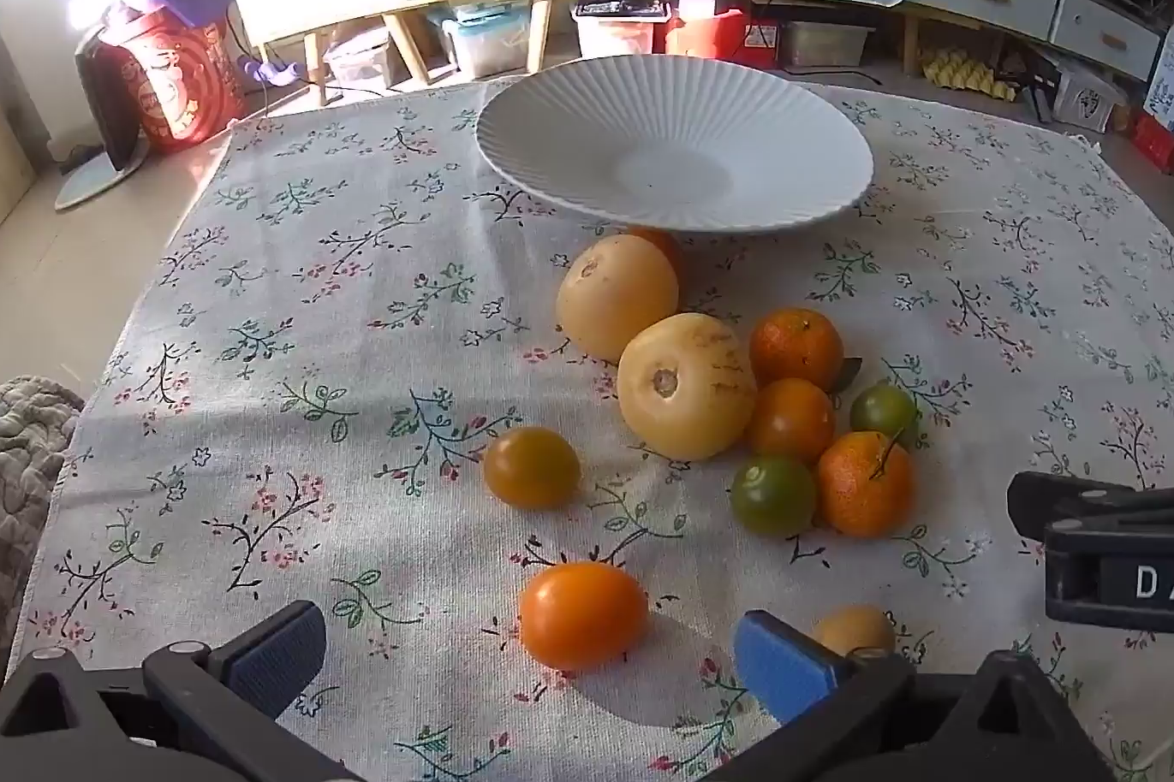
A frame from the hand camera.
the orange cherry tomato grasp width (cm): 3.9
